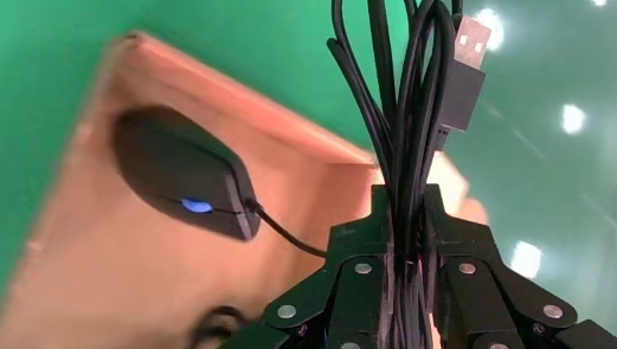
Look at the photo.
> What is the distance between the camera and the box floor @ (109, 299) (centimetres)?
30.8
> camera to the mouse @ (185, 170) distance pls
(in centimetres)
28.2
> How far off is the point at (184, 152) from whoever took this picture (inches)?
11.1
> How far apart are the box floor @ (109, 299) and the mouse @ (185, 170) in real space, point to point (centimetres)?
9.2
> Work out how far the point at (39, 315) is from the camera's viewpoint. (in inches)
11.4
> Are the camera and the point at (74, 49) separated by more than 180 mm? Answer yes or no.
yes
